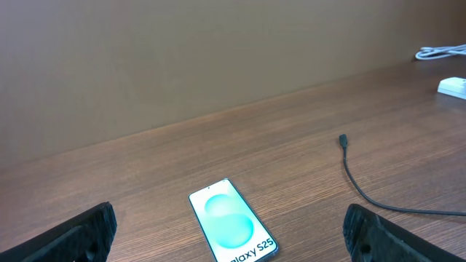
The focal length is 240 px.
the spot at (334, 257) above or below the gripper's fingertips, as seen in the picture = below
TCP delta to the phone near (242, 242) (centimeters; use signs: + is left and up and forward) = -1.0, -16.4, 11.8
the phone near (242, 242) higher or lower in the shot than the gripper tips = lower
